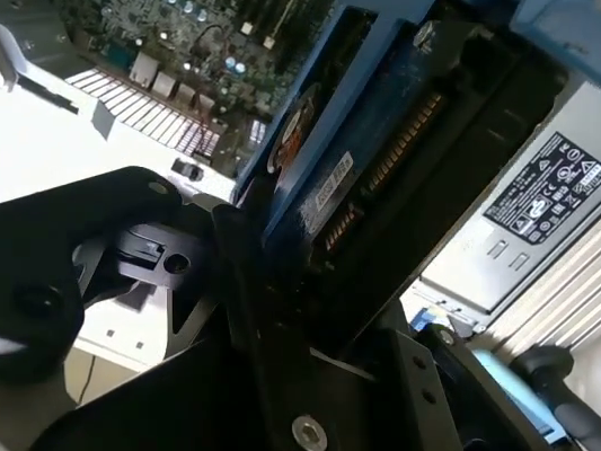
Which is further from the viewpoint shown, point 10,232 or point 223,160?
point 223,160

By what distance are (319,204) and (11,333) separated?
0.07 meters

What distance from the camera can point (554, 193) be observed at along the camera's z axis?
0.942ft

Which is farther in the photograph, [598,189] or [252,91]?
[252,91]

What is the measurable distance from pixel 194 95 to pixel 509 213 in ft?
0.86

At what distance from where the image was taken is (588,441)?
51.7 cm

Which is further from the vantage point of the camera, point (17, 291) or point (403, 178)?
point (403, 178)

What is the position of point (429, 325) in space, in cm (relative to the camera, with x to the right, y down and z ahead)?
(3.5, 2.7, 12.2)

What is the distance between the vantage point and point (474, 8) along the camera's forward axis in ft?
0.29

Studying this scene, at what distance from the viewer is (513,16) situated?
7.5cm

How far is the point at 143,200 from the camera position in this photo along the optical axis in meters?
0.10

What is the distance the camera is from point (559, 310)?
54.4 centimetres

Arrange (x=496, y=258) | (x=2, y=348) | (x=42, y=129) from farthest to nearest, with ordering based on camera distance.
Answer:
(x=496, y=258) → (x=42, y=129) → (x=2, y=348)

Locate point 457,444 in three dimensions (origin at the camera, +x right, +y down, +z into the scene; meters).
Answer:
(0.028, 0.039, 0.078)

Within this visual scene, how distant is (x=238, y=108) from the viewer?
39.6 centimetres

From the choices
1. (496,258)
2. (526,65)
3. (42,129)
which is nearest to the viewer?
(526,65)

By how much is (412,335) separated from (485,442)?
3.2cm

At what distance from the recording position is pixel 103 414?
0.06m

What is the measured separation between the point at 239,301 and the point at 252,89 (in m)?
0.34

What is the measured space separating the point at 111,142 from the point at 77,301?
0.21 metres

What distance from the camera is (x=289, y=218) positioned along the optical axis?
118 millimetres

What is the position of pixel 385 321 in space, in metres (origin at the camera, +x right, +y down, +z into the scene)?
(0.021, 0.024, 0.109)
